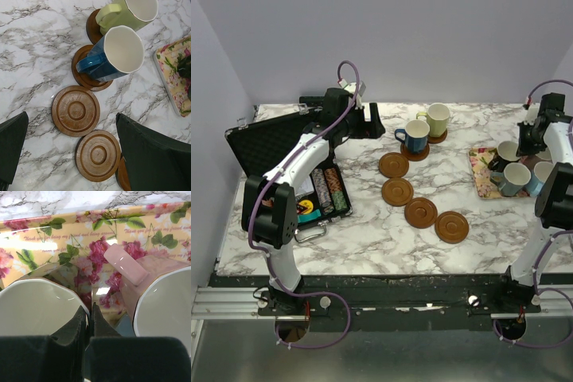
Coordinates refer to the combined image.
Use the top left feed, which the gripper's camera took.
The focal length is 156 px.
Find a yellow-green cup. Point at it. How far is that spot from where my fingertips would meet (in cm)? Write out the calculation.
Where the fingertips would meet: at (71, 117), depth ≈ 14.9 cm
Yellow-green cup: at (129, 12), depth ≈ 27.6 cm
Ahead = object depth - fingertip depth = 27.6 - 14.9 = 12.7 cm
Right of the fingertips ≈ 9.7 cm
Down from the fingertips ≈ -17.1 cm
Straight-line distance = √(ahead² + right² + down²) = √(12.7² + 9.7² + (-17.1)²) = 23.4 cm
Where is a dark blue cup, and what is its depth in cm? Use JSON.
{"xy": [117, 53], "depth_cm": 26.3}
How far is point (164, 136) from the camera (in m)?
0.090
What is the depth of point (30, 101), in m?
0.309
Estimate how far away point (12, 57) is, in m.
0.307
